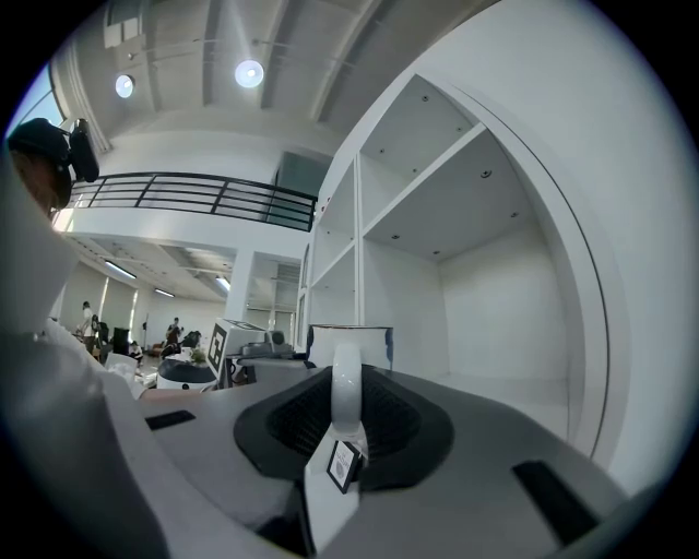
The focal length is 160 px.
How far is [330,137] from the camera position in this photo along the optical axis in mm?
2889

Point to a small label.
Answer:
[343,463]

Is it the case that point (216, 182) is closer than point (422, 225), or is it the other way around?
point (422, 225)

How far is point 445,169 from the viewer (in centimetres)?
15.9

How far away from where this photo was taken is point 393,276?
32.2 cm

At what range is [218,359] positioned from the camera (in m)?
0.148

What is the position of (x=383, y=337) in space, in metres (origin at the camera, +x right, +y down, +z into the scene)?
(0.026, 0.044, 0.122)

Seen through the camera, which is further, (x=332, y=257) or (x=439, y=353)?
(x=332, y=257)

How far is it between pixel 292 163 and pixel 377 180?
371.6cm

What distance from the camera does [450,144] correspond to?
1.138ft

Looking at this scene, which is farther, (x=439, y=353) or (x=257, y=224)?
(x=257, y=224)

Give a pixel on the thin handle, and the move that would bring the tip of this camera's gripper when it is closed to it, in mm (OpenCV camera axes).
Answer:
[346,388], offset (5, 13, -16)

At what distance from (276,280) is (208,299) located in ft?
12.063

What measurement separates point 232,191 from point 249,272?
1586 mm

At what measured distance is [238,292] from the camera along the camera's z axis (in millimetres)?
1773

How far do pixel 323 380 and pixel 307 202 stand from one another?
3.119 m

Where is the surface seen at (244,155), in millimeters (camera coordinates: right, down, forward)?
(-2074, -2463, 2454)

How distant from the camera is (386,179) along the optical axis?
0.414m

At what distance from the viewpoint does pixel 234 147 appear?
2.376 m
